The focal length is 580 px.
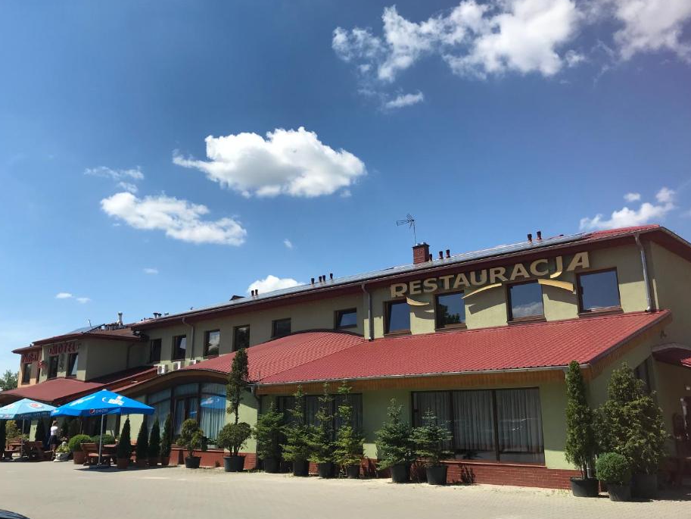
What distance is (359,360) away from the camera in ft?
61.8

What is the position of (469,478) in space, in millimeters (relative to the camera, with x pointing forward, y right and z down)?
(15020, 3197, 5642)

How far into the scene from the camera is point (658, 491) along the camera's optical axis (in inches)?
509

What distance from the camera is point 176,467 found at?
20959 mm

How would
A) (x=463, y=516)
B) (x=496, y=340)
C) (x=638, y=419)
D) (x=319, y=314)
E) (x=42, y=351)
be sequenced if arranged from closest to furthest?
(x=463, y=516)
(x=638, y=419)
(x=496, y=340)
(x=319, y=314)
(x=42, y=351)

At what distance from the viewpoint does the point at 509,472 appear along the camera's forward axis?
1439 cm

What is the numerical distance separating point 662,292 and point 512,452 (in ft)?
20.2

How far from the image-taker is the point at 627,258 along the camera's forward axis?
16.3 metres

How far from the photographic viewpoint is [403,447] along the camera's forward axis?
15.4m

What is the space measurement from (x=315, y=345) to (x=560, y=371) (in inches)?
422

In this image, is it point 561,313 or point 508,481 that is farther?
point 561,313

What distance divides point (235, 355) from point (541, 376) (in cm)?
1026

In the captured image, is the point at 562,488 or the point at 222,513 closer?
the point at 222,513

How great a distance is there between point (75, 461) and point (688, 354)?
20949 mm

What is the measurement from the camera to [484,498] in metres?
12.4

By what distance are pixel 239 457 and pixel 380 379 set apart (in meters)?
6.29

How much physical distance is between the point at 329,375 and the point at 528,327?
6.19 m

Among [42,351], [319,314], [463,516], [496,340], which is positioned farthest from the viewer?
[42,351]

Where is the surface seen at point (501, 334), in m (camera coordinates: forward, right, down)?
(17.45, 4.68, 2.26)

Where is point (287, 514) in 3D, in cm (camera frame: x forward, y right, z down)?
(1055, -105, 462)

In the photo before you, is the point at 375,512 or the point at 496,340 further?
the point at 496,340

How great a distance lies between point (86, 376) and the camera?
31130 millimetres

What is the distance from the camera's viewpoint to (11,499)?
12.6 meters
